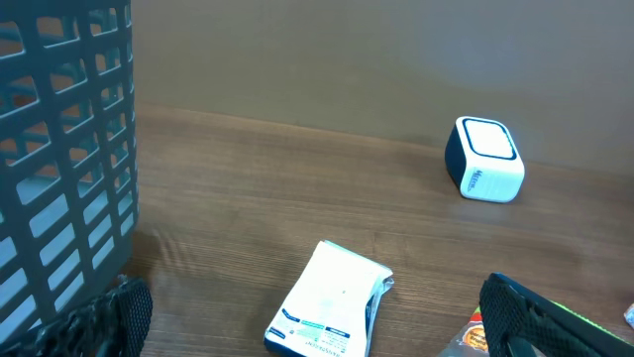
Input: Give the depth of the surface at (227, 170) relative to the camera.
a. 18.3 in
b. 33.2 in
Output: a
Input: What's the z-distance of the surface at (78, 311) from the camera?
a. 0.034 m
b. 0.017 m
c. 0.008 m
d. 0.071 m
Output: d
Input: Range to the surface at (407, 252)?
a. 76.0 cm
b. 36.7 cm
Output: b
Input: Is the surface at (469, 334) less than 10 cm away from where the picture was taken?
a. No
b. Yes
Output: a
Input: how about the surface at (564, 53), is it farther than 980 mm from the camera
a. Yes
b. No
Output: b
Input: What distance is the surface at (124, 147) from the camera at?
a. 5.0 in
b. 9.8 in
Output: b
